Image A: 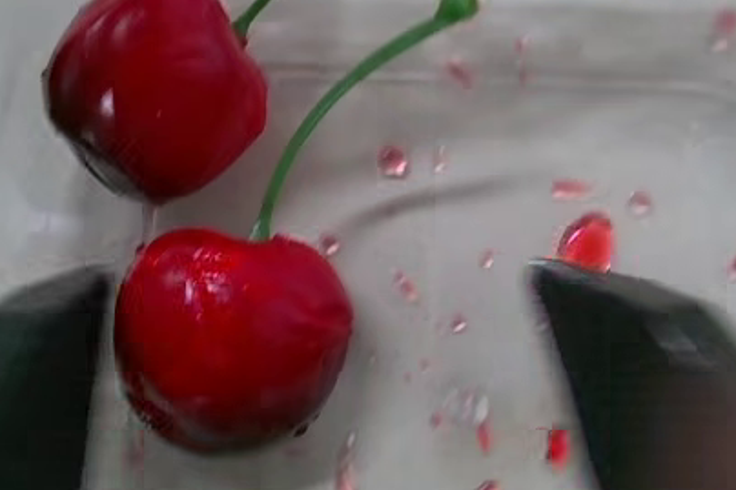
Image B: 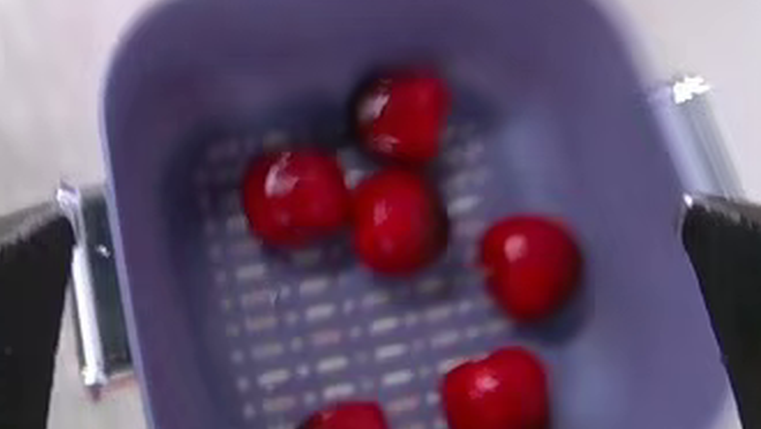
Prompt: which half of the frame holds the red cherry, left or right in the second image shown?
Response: right

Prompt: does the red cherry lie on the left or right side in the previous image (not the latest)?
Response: left

